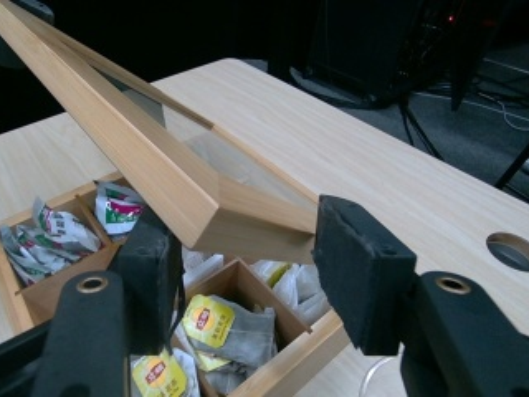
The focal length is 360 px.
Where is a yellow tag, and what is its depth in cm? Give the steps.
Pixel: (209, 316)
Edge pixels: (199, 339), (216, 301)
Size in the image = √((216 − 199)² + (339 − 301)²) = 42 px
Actual size ≈ 2.7 cm
Distance from the camera = focal length × actual size / size in the image = 360 × 2.7 / 42 = 23.1 cm
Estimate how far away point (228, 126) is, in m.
0.53
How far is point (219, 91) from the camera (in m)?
0.60
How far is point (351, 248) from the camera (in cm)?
7.6
